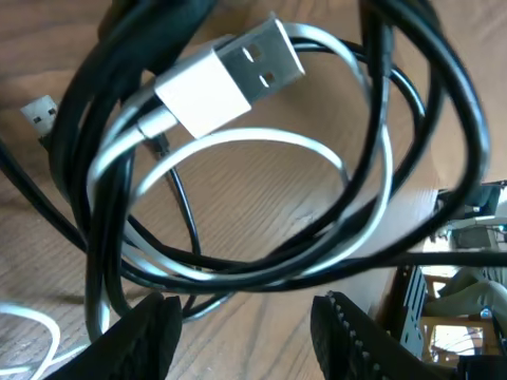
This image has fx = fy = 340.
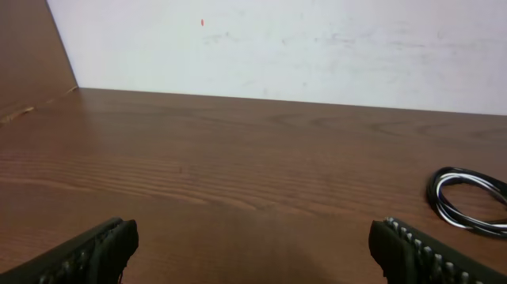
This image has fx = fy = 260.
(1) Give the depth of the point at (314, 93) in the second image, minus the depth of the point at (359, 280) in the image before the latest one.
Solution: 6.5 inches
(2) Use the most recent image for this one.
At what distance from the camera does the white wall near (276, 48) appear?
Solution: approx. 21.8 inches
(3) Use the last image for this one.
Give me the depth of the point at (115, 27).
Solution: approx. 22.6 inches
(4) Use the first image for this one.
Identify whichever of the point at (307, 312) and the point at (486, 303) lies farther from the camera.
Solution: the point at (486, 303)
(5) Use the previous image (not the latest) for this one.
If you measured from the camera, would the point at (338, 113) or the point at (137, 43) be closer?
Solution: the point at (137, 43)
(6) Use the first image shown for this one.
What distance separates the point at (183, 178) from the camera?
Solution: approx. 9.7 inches
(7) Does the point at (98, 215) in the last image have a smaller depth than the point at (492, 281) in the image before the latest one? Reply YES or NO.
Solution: YES
